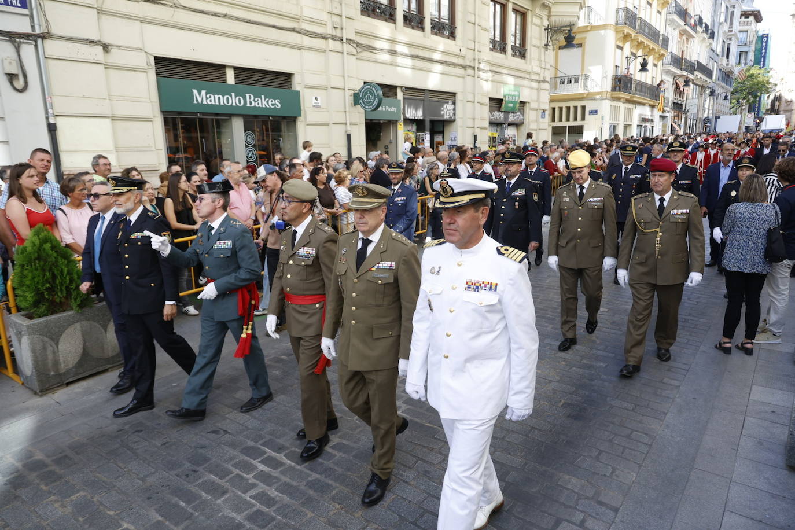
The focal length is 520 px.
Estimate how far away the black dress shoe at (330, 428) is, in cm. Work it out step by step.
Edges: (296, 437), (338, 423)
Physical size parallel to the image plane ≈ 38.4 cm
Size in the image = √((338 − 296)² + (437 − 423)²) = 44 px
Distance = focal length × physical size ÷ size in the image = 520 × 38.4 ÷ 44 = 453.8 cm
